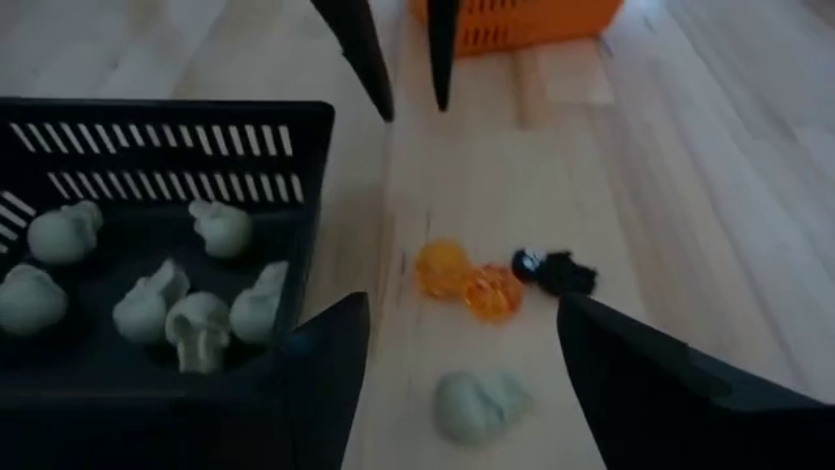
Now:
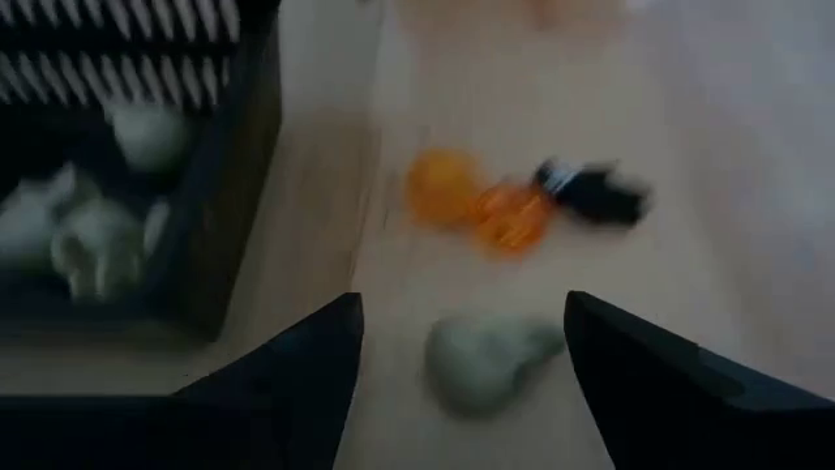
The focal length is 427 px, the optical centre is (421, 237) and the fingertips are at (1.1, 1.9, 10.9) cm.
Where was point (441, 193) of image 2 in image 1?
[442, 273]
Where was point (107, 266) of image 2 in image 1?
[206, 339]
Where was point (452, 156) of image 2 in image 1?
[449, 245]
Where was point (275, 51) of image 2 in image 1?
[326, 159]
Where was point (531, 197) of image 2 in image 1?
[509, 276]
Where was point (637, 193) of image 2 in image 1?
[593, 270]
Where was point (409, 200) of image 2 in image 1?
[418, 278]
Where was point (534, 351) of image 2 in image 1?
[512, 399]
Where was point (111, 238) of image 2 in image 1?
[208, 316]
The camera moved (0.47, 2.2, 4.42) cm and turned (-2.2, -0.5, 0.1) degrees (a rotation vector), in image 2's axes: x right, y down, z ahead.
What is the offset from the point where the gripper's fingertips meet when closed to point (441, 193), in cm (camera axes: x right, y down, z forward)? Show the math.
In image 1: (442, 273)
Lens distortion: small
With the camera's turn undone = (442, 273) rotated by (2.2, 0.5, -0.1) degrees = (446, 257)
Shift in y = 257 - 193 = 64 px
Pixels from centre = 257 - 237 = 20 px
Depth = (focal length * move down - pixels from centre * move ahead) / shift = (427 * 2.2 - 20 * 4.42) / 64 = (939.4 - 88.4) / 64 = 851 / 64 = 13.3 cm
Right of the camera = (x - centre x) * depth / focal length = (441 - 421) * 13.3 / 427 = 0.6 cm
Down from the camera = (y - centre y) * depth / focal length = (193 - 237) * 13.3 / 427 = -1.4 cm
Offset = (right, down, depth) - fingertips = (0.6, -1.4, 13.3) - (1.1, 1.9, 10.9) = (-0.5, -3.3, 2.4) cm
Between the fingers? no
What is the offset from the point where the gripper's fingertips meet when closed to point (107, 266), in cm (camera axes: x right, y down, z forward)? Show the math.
In image 1: (206, 339)
Lens distortion: small
With the camera's turn undone = (206, 339) rotated by (2.2, 0.5, -0.1) degrees = (213, 322)
Shift in x = 213 - 107 = 106 px
Pixels from centre = 213 - 421 = -208 px
Depth = (focal length * move right - pixels from centre * move ahead) / shift = (427 * 0.47 - (-208) * 4.42) / 106 = (200.69 - (-919.36)) / 106 = 1120.05 / 106 = 10.6 cm
Right of the camera = (x - centre x) * depth / focal length = (107 - 421) * 10.6 / 427 = -7.8 cm
Down from the camera = (y - centre y) * depth / focal length = (266 - 237) * 10.6 / 427 = 0.7 cm
Offset = (right, down, depth) - fingertips = (-7.8, 0.7, 10.6) - (1.1, 1.9, 10.9) = (-8.9, -1.2, -0.3) cm
Between the fingers? no
